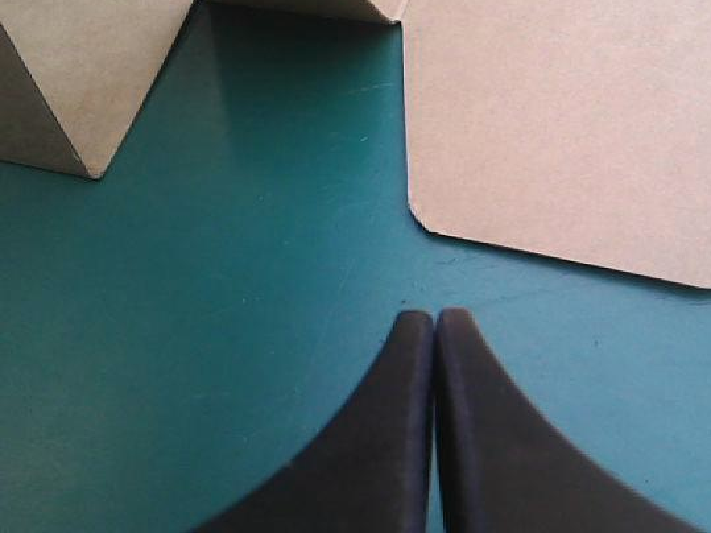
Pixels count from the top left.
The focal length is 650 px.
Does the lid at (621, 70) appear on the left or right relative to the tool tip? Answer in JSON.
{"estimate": "right"}
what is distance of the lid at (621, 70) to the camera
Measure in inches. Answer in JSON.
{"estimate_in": 10.5}
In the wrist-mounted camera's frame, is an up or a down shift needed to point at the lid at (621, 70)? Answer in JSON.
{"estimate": "up"}
